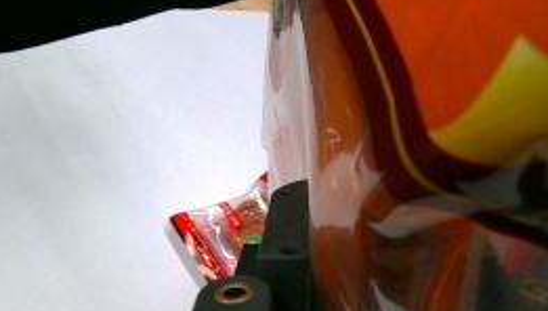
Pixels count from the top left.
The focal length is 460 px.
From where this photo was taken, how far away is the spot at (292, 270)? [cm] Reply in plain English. From the viewpoint of this photo, the spot at (292, 270) is 8.0 cm away.
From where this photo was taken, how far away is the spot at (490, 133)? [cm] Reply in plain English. From the viewpoint of this photo, the spot at (490, 133) is 4.4 cm away.
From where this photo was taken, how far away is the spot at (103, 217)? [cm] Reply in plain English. From the viewpoint of this photo, the spot at (103, 217) is 39.4 cm away.
